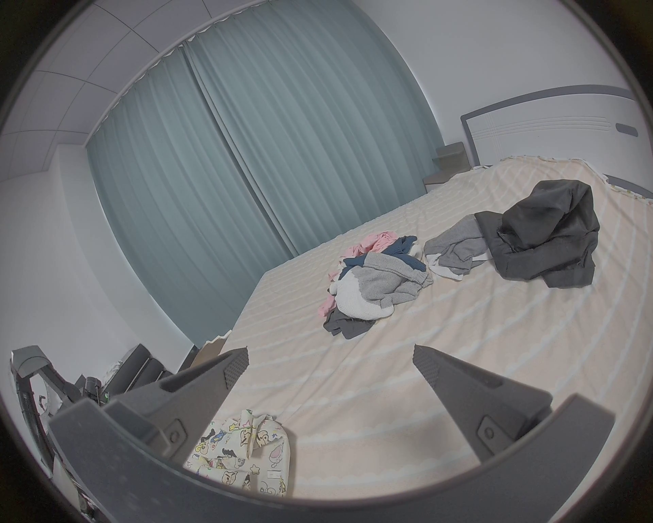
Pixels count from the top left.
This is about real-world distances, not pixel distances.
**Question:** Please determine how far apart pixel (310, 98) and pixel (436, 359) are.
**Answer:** Approximately 164.0 cm

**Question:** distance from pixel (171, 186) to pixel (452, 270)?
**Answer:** Approximately 191.2 cm

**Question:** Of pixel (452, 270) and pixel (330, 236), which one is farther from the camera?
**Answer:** Pixel (330, 236)

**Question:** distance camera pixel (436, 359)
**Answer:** Approximately 7.0 cm

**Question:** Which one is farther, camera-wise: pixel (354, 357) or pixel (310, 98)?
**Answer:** Pixel (310, 98)

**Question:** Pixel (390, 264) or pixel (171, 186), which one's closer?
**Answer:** Pixel (390, 264)

